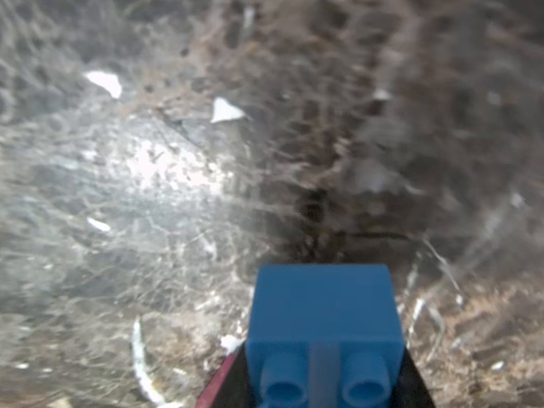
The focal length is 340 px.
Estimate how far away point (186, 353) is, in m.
0.121
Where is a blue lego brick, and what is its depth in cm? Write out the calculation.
Pixel: (325, 339)
Edges: (246, 359), (401, 359)
Size in the image = 401 − 246 = 155 px
Physical size ≈ 3.4 cm
Distance = focal length × physical size / size in the image = 340 × 3.4 / 155 = 7.5 cm
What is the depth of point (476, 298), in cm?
11.3
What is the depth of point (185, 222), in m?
0.098
